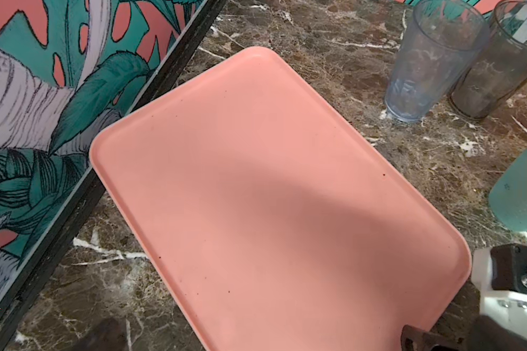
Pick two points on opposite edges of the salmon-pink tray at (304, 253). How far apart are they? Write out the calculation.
Real size: about 28.1 cm
Edges: (185, 315), (403, 177)
Size in pixels = sqrt((403 - 185)^2 + (315 - 177)^2) = 258 px
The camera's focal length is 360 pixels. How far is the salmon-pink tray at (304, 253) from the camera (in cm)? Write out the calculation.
Depth = focal length * real size / size in pixels = 360 * 28.1 / 258 = 39.2 cm
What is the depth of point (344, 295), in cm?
36.4
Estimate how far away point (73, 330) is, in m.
0.325
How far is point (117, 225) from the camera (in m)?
0.378
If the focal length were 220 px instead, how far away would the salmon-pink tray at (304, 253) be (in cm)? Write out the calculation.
Depth = focal length * real size / size in pixels = 220 * 28.1 / 258 = 24.0 cm
